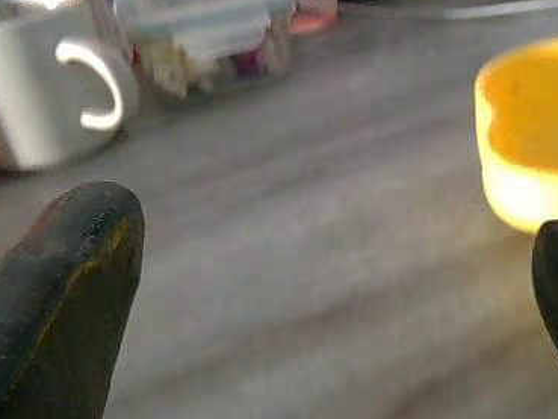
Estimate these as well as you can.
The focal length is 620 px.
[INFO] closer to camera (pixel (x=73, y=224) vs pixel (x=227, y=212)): pixel (x=73, y=224)
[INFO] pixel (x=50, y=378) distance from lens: 7cm
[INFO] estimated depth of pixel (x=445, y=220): 25cm
